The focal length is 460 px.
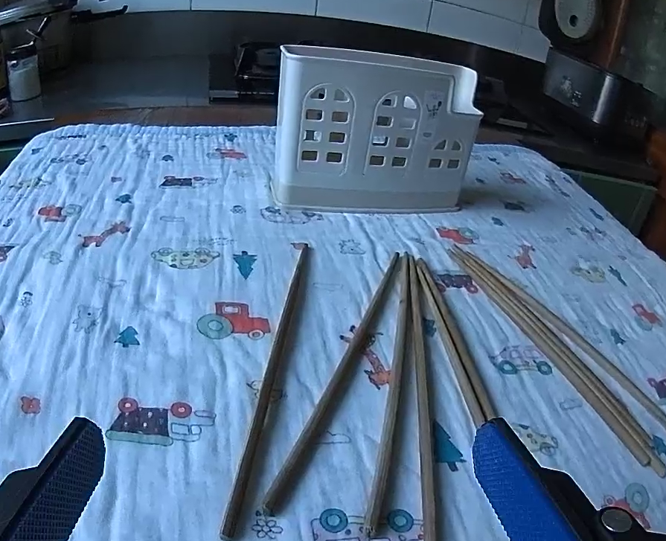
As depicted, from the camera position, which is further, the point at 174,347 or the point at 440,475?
the point at 174,347

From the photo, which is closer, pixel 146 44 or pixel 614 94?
pixel 614 94

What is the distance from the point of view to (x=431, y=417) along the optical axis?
0.816 ft

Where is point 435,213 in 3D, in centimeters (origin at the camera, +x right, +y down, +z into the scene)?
(10.5, -5.9, 45.8)

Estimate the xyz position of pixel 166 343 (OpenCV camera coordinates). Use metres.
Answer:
(-0.101, 0.044, 0.264)

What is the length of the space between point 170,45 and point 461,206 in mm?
923

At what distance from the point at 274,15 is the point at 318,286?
3.263 ft

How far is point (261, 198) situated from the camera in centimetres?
43.0

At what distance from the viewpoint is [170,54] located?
3.402 feet

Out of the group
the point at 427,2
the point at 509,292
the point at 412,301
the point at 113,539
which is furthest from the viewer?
the point at 427,2

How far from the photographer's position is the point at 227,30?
104.4 cm

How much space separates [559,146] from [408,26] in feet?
1.883

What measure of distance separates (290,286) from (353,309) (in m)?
0.046

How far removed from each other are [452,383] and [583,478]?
10.4 cm

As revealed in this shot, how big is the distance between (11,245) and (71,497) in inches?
12.89

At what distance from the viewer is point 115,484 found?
7.24 inches

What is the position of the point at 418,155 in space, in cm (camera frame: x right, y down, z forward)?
(8.1, -10.7, 41.5)

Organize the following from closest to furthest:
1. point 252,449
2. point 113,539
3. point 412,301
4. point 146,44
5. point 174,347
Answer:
point 113,539 → point 252,449 → point 174,347 → point 412,301 → point 146,44

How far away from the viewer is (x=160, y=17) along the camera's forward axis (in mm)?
979

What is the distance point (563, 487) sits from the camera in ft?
0.251

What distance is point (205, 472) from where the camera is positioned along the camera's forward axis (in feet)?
0.656

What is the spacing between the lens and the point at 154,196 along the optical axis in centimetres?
41.2
